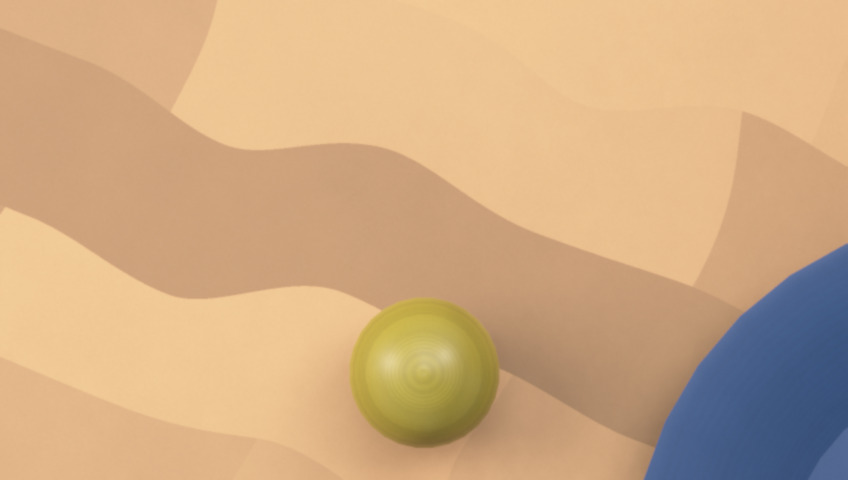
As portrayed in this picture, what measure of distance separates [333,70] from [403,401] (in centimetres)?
9.1

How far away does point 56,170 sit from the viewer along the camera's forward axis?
1.668ft

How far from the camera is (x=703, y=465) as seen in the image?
0.488 meters

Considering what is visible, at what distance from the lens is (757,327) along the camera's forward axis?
48.8 cm

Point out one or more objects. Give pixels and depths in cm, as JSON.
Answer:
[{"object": "ball", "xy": [424, 372], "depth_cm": 46.8}]

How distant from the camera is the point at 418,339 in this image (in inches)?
18.52

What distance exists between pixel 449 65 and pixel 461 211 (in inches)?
1.45

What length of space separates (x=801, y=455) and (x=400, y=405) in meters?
0.102

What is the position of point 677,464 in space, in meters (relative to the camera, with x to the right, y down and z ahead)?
(0.061, 0.054, 0.487)

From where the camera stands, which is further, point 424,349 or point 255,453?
point 255,453

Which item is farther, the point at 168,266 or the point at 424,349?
the point at 168,266

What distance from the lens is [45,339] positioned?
506 mm

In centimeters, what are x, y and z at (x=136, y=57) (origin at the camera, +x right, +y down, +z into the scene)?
(-7.2, -4.6, 51.0)

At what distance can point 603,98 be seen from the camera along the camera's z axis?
0.508 m

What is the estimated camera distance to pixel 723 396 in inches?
19.23

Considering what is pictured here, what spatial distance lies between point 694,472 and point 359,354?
0.086 meters

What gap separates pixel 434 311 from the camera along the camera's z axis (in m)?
0.476
